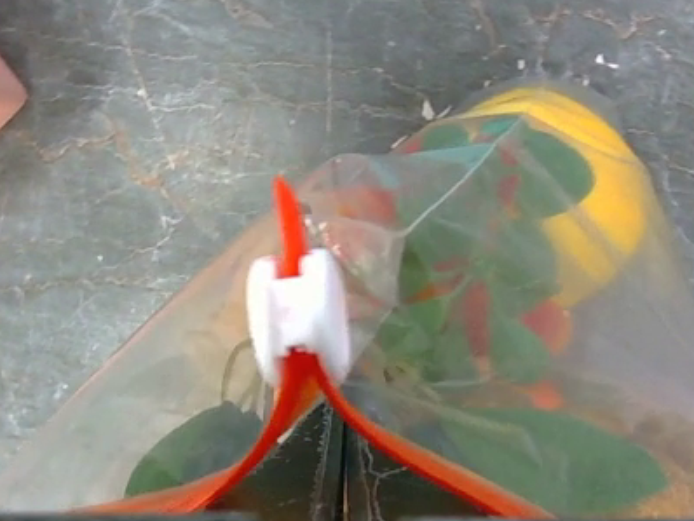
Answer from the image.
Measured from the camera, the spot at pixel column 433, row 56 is 29.1 centimetres away.
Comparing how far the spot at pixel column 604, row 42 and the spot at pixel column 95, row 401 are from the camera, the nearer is the spot at pixel column 604, row 42.
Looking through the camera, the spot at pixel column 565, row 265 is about 28.0 centimetres away.
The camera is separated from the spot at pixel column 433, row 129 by 29.4 centimetres.
